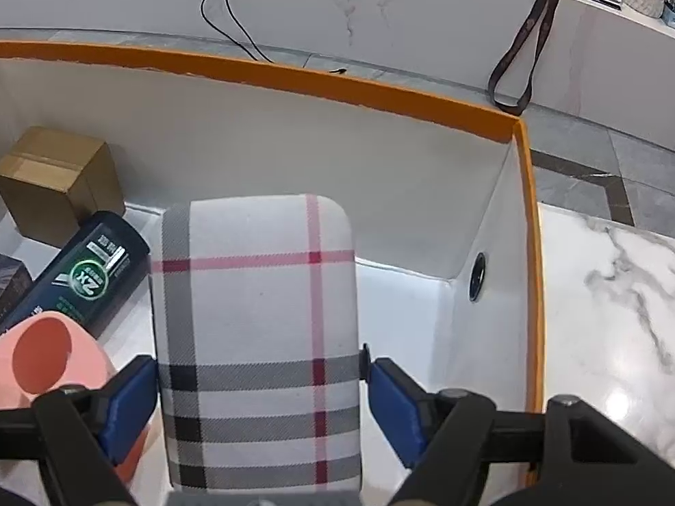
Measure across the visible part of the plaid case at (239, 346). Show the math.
Physical span ≈ 5.1 cm
Edges: (156, 350), (357, 341)
Apparent span = √((357 − 156)² + (350 − 341)²) = 201 px
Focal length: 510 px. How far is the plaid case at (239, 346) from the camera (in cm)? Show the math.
Distance = focal length × physical span / apparent span = 510 × 5.1 / 201 = 12.9 cm
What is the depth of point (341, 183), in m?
0.245
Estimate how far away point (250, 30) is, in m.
1.202
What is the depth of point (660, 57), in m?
0.856
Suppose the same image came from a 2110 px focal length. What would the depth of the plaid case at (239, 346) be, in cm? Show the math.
Distance = focal length × physical span / apparent span = 2110 × 5.1 / 201 = 53.5 cm
